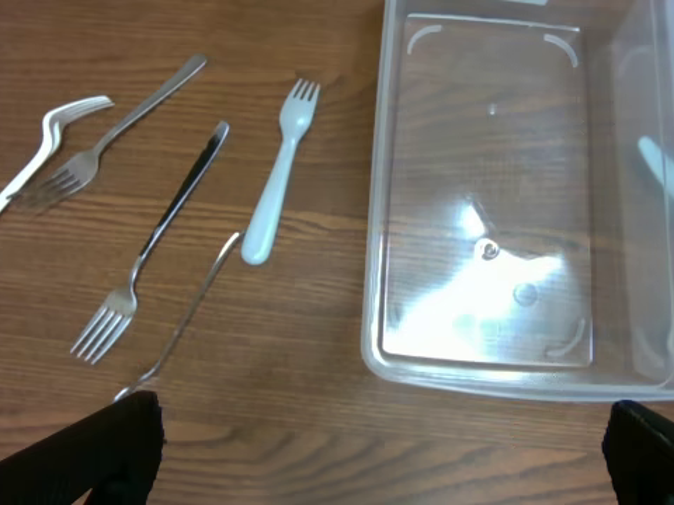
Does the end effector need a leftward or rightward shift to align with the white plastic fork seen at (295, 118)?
Left.
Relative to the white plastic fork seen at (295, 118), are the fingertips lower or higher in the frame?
Lower.
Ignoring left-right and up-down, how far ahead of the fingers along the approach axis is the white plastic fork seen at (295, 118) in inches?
About 12.0 in.
